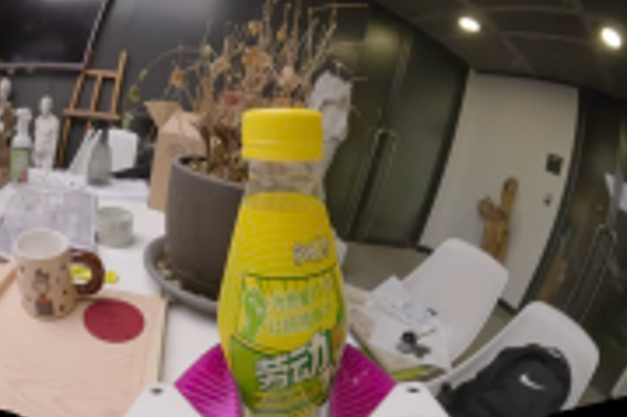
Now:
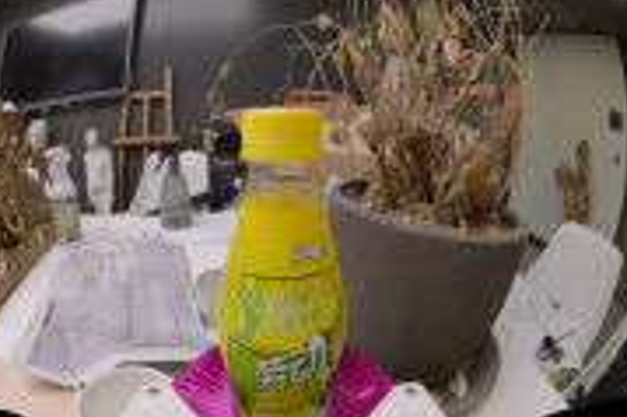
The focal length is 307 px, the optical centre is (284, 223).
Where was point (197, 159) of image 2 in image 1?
[128, 138]
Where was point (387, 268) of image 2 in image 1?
[186, 197]
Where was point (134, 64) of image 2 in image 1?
[97, 42]
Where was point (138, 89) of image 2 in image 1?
[94, 66]
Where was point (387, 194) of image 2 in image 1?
[212, 164]
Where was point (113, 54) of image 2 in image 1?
[81, 29]
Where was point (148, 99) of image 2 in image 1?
[101, 78]
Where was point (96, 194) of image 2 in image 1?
[39, 157]
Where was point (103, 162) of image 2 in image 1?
[50, 129]
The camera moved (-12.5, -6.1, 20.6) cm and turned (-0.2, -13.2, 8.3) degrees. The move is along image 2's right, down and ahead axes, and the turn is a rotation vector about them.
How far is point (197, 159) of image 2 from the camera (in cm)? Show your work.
In image 1: (128, 138)
Lens distortion: too large to triangulate
Depth ≈ 154.0 cm
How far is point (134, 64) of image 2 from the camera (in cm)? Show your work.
In image 1: (97, 42)
Lens distortion: too large to triangulate
Depth ≈ 190.5 cm
